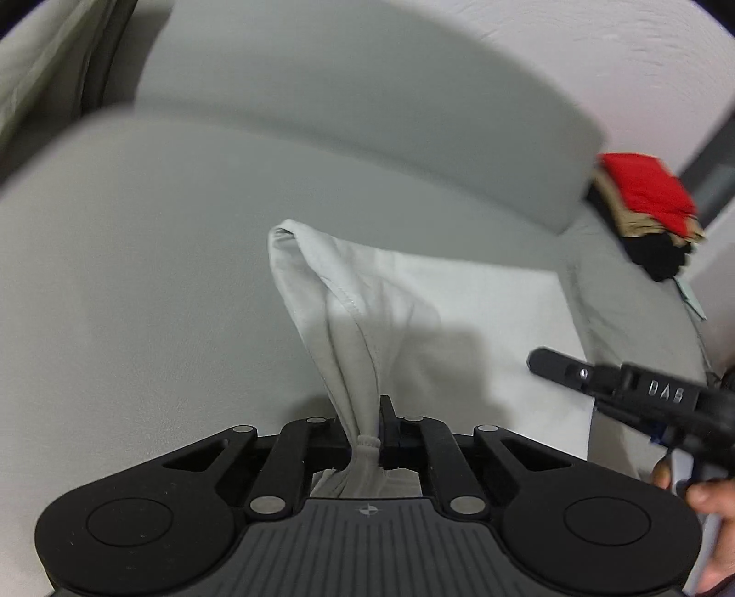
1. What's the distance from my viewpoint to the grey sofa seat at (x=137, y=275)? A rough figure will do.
0.20 m.
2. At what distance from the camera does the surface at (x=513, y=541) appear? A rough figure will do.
0.05 m.
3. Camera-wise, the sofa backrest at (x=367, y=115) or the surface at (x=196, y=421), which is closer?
The surface at (x=196, y=421).
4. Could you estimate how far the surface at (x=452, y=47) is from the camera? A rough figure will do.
0.36 m.
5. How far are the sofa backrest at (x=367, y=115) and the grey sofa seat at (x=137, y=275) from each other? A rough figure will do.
0.37 m.
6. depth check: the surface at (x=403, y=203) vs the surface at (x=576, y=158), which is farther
The surface at (x=576, y=158).
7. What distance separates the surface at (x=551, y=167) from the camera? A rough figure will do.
0.47 m.
